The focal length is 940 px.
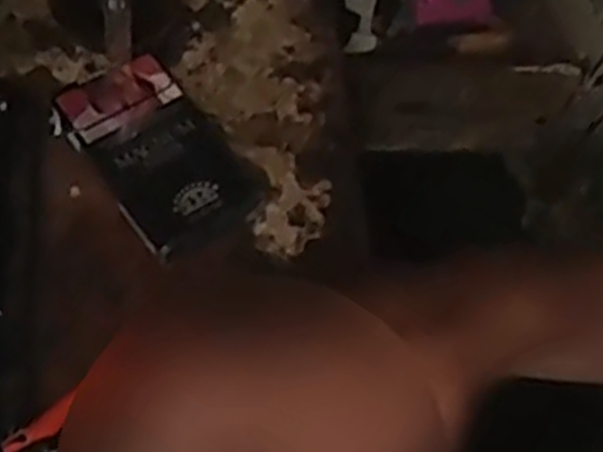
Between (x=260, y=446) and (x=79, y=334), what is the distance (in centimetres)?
15.2

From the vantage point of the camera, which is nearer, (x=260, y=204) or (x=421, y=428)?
(x=421, y=428)

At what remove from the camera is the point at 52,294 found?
402 millimetres

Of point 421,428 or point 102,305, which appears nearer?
point 421,428

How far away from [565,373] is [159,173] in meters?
0.19

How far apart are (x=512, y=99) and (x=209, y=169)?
0.24 metres

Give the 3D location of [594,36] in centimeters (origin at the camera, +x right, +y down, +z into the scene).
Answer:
(18.1, -11.7, 58.9)

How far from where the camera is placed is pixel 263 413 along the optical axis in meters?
0.27

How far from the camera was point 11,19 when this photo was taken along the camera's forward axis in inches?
18.22

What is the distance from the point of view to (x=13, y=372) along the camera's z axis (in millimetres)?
385

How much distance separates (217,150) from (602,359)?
19.1 cm

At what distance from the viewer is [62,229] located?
41.6 cm

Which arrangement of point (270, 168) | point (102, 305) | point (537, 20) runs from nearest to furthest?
point (102, 305), point (270, 168), point (537, 20)

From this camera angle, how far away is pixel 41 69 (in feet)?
1.48

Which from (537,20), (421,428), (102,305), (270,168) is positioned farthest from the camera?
(537,20)

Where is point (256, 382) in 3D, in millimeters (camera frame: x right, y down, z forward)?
(-13, 44, 266)

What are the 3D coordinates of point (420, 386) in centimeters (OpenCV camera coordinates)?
(3.2, 4.4, 26.1)

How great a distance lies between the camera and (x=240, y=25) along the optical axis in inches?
18.86

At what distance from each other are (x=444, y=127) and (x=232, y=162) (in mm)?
212

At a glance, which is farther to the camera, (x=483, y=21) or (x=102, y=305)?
(x=483, y=21)

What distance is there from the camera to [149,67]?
0.44 metres

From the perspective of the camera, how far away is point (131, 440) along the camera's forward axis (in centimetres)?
27.5
